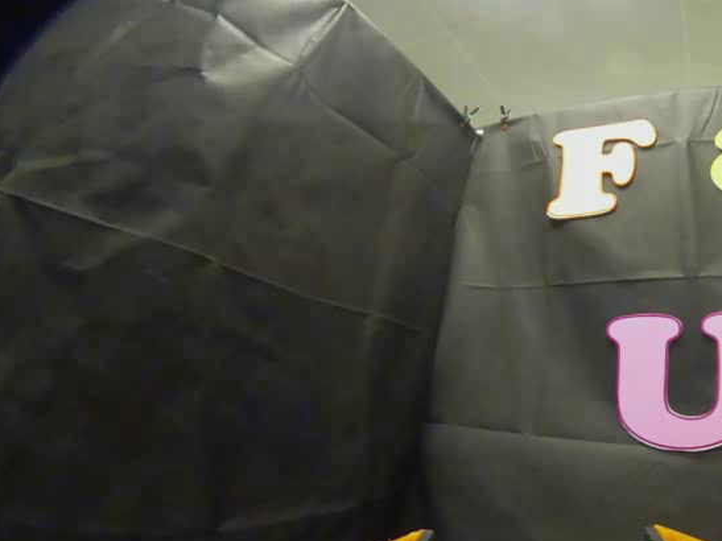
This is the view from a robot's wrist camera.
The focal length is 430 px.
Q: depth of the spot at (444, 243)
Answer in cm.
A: The range from the camera to the spot at (444, 243) is 104.8 centimetres.
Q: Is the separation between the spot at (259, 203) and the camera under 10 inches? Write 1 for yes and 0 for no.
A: 0
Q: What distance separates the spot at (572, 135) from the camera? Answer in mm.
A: The spot at (572, 135) is at a depth of 988 millimetres.
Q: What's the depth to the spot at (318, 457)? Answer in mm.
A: The spot at (318, 457) is at a depth of 638 millimetres.
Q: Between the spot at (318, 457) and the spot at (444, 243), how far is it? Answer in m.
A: The direct distance between the spot at (444, 243) and the spot at (318, 457) works out to 0.656 metres.
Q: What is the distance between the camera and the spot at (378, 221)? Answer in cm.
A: Looking through the camera, the spot at (378, 221) is about 84.3 centimetres away.
